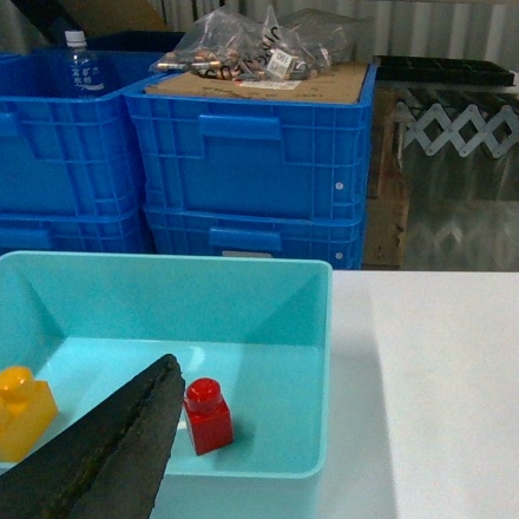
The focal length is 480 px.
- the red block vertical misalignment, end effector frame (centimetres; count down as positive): +19.9
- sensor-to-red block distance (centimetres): 35.8
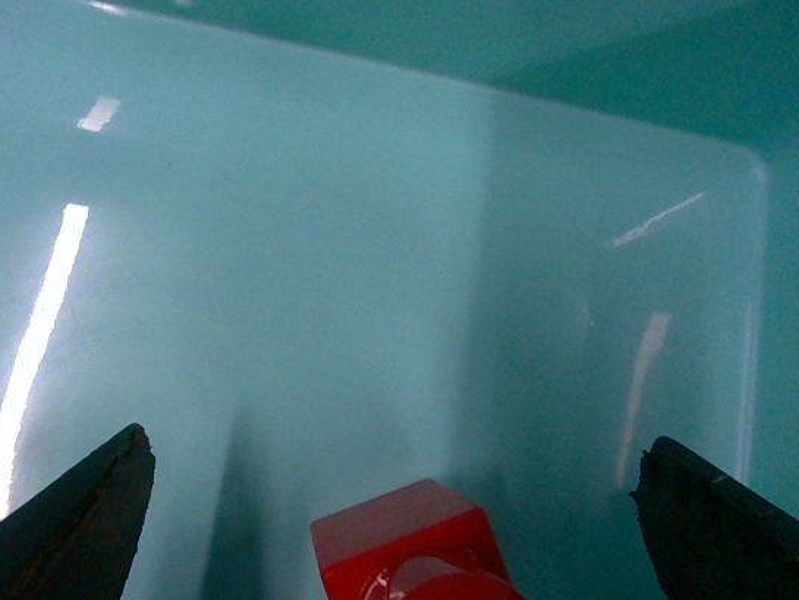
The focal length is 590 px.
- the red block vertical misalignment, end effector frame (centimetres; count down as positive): +0.3
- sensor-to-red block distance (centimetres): 8.2
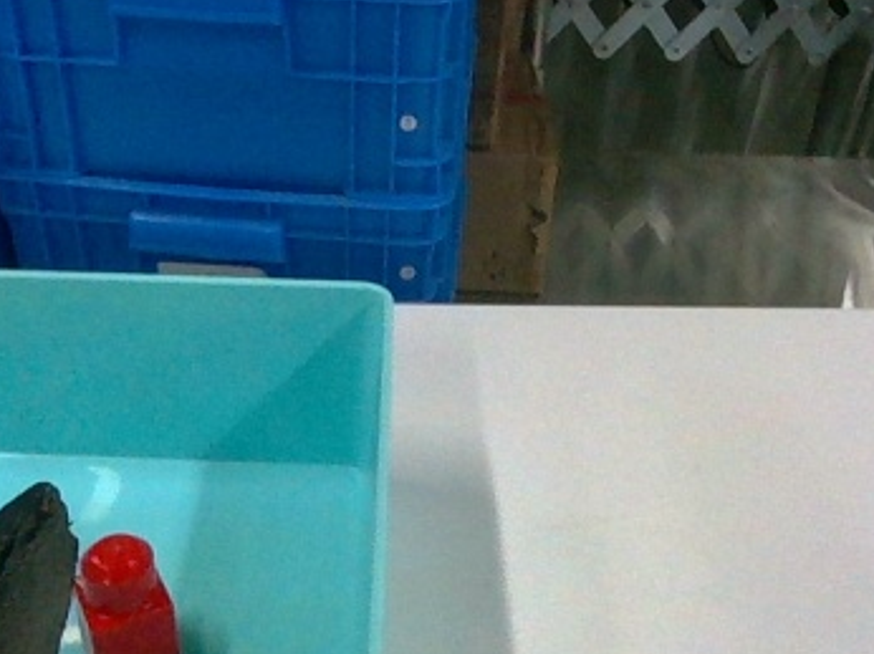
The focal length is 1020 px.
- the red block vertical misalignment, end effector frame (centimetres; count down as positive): +20.1
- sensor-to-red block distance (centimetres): 35.9
